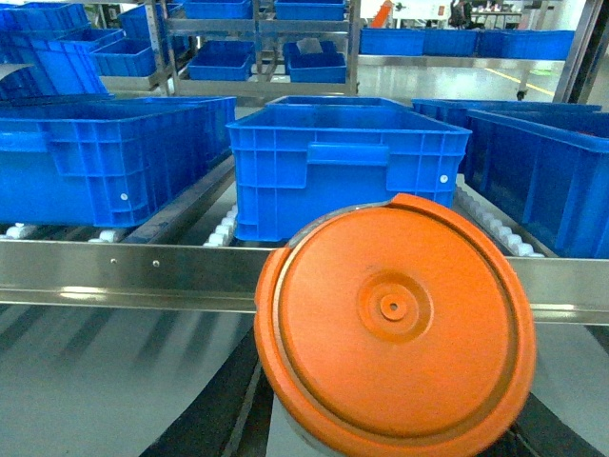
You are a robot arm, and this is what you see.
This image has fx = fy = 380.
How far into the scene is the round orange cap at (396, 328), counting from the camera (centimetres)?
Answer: Around 6.5 cm.
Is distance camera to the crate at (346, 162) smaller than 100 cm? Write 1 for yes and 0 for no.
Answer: 1
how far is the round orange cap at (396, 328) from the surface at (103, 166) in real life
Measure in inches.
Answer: Around 22.8 in.
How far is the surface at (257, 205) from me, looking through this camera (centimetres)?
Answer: Around 52.5 cm.
